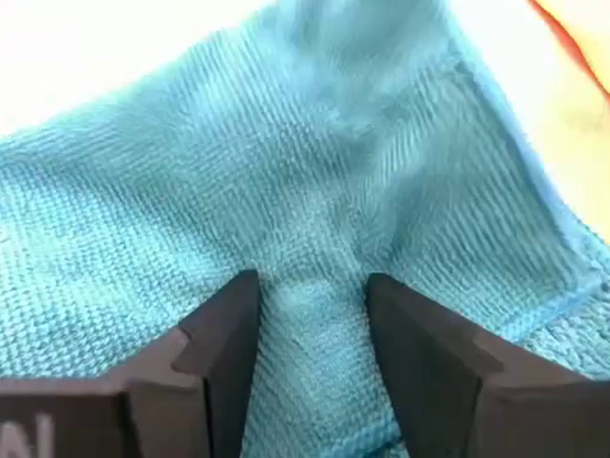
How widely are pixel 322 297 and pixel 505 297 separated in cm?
4.6

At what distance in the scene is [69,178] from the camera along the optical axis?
0.355ft

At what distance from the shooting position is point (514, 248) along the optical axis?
109mm

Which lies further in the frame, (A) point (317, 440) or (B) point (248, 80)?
(B) point (248, 80)

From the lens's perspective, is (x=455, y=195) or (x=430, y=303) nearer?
(x=430, y=303)

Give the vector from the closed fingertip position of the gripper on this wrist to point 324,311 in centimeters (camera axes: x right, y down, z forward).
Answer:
(0.1, 0.4, 0.1)

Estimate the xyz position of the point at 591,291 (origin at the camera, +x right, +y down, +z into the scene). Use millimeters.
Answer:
(71, 16, 107)

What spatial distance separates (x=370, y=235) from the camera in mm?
118

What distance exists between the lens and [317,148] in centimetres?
12.2

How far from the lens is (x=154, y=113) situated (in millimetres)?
117

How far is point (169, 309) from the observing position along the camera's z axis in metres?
0.104

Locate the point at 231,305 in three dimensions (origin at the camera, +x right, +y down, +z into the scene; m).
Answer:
(-0.016, 0.016, 0.087)

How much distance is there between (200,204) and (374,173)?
51 mm

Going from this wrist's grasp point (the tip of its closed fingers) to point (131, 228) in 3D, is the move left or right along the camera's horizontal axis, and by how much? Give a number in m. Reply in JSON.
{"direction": "left", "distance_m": 0.051}

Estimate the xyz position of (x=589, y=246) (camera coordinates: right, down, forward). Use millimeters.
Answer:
(72, 4, 108)

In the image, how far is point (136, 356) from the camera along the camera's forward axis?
2.52 inches

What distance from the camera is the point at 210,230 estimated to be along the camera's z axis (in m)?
0.114

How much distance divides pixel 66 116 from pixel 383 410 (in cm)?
11.4

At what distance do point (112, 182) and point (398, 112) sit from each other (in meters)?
0.084

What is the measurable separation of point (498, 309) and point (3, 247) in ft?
0.414

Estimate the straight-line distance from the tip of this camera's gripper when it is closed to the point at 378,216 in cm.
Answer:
2.9

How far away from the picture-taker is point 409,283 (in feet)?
0.374

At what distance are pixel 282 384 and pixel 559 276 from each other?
0.075 m

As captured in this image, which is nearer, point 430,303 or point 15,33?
point 430,303

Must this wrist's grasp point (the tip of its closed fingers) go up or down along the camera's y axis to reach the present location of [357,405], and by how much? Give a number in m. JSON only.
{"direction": "down", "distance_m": 0.025}
